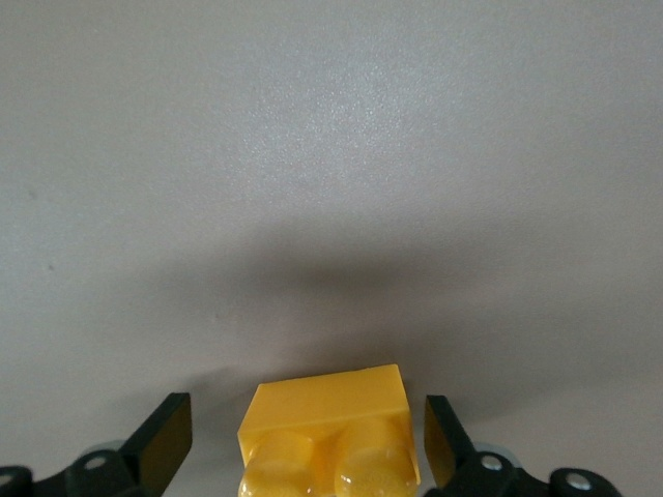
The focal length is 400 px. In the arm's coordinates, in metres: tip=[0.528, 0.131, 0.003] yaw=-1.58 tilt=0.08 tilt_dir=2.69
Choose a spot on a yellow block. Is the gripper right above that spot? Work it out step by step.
Yellow block: pixel (329, 433)
Going straight down, the gripper lands at: (309, 404)
Error right in the picture ≈ 0.010 m
Error up in the picture ≈ 0.001 m
Picture right, in the arm's axes = (cos(yaw), sin(yaw)) = (cos(-1.58), sin(-1.58)) = (-0.009, -1.000)
Picture up, in the arm's axes = (-sin(yaw), cos(yaw)) = (1.000, -0.009)
Move = error right * picture right + error up * picture up = 0.010 * (-0.009, -1.000) + 0.001 * (1.000, -0.009) = (0.001, -0.010) m
Target = tip + move = (0.528, 0.131) + (0.001, -0.010) = (0.529, 0.121) m
Distance to move = sqrt(0.001^2 + (-0.010)^2) = 0.010 m
Lined up (within 0.02 m)? 0.010 < 0.02, so yes
